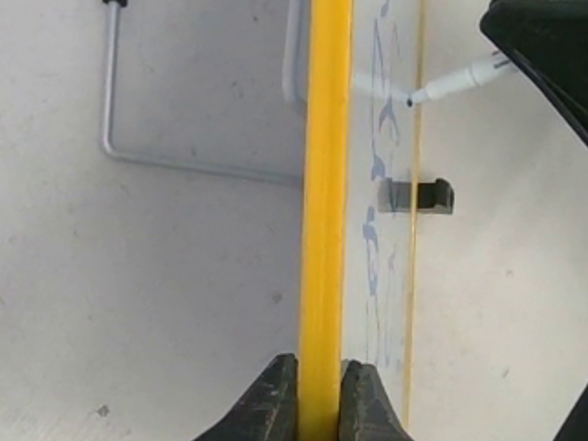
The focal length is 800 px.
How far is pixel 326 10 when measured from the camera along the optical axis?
11.9 centimetres

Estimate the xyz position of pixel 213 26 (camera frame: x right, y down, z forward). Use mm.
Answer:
(-36, -87, 372)

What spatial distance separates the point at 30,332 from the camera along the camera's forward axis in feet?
1.077

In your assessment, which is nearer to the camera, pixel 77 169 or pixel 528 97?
pixel 77 169

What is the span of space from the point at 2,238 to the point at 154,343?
7.6cm

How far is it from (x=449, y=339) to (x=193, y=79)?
19.0cm

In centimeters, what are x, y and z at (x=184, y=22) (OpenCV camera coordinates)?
(-4.8, -8.7, 36.6)

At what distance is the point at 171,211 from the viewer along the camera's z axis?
1.173 ft

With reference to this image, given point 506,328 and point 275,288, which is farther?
point 506,328

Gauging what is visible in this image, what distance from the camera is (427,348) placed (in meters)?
0.416

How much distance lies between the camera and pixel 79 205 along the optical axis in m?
0.341

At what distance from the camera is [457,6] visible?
0.436 m

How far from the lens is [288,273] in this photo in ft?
1.253

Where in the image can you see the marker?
[460, 77]

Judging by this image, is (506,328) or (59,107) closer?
(59,107)

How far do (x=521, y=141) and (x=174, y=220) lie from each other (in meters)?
0.210

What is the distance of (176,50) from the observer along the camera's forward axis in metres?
0.363

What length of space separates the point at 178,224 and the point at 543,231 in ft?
0.721
